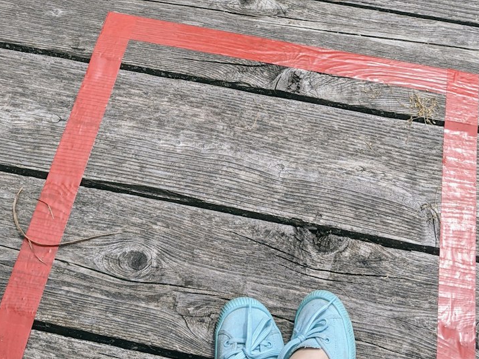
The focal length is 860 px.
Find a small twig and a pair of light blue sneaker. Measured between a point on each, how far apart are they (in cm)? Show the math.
Small twig: at (50, 245), depth ≈ 112.6 cm
Pair of light blue sneaker: at (271, 355), depth ≈ 108.1 cm
Difference across the image ≈ 31.7 cm
Depth difference = 112.6 − 108.1 = 4.5 cm
Distance = √(difference across the image² + depth difference²) = √(31.7² + 4.5²) = 32.0 cm
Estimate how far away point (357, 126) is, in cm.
119.7
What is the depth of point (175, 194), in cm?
115.1
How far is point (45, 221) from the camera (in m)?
1.137
